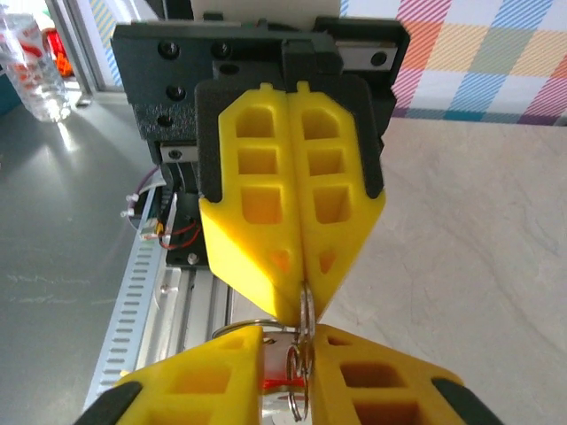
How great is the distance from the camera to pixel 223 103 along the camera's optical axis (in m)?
0.10

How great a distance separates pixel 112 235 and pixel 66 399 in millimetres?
200

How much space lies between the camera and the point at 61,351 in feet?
1.21

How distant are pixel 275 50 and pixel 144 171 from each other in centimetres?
48.4

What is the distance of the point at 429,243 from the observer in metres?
0.50

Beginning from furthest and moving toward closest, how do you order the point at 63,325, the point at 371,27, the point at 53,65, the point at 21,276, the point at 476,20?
the point at 476,20 > the point at 53,65 > the point at 21,276 > the point at 63,325 > the point at 371,27

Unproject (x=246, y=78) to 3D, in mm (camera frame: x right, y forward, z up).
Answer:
(-10, 106, 41)

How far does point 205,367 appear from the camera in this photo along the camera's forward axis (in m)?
0.07

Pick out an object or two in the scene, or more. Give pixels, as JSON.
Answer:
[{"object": "small red-headed key", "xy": [277, 383]}]

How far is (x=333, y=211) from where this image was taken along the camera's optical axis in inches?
3.79

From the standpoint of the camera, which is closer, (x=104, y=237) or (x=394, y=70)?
(x=394, y=70)

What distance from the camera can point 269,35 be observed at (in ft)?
0.37

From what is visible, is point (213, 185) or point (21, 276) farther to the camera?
point (21, 276)

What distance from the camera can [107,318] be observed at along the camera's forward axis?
395mm

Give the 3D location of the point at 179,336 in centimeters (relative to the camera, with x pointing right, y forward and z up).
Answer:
(-11.2, 38.9, -13.7)

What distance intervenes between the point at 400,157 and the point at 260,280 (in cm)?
58.6

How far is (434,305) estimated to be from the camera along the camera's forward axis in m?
0.44

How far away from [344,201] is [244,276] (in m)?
0.03
